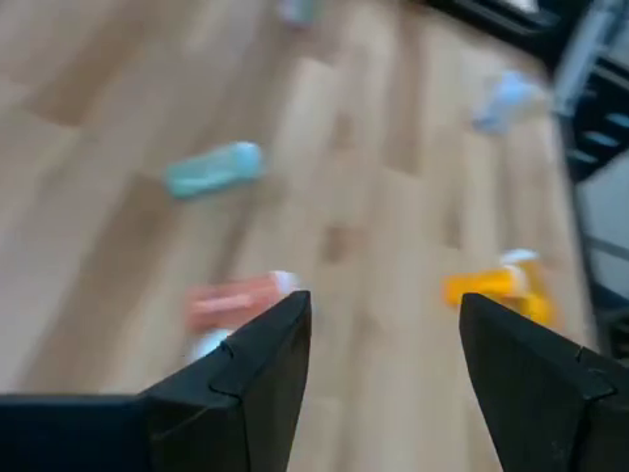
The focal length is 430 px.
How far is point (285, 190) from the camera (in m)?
0.33
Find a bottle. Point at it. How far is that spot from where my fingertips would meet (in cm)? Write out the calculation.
Where the fingertips would meet: pixel (394, 313), depth ≈ 11.0 cm
Bottle: pixel (228, 165), depth ≈ 30.4 cm
Ahead = object depth − fingertip depth = 30.4 − 11.0 = 19.4 cm
Right of the fingertips ≈ -10.1 cm
Down from the fingertips ≈ -7.2 cm
Total distance = √(ahead² + right² + down²) = √(19.4² + (-10.1)² + (-7.2)²) = 23.0 cm
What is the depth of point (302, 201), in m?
0.33
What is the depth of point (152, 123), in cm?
31.4
